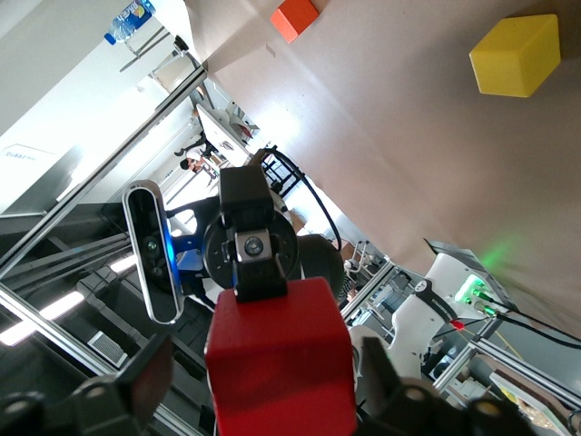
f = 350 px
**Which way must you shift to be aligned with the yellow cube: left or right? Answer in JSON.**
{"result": "right"}

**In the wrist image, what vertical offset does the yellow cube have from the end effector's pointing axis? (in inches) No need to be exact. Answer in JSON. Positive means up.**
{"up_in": 7}

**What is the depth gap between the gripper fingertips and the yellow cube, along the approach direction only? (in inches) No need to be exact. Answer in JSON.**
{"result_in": 6}

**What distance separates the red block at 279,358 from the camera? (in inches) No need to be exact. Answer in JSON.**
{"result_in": 6}

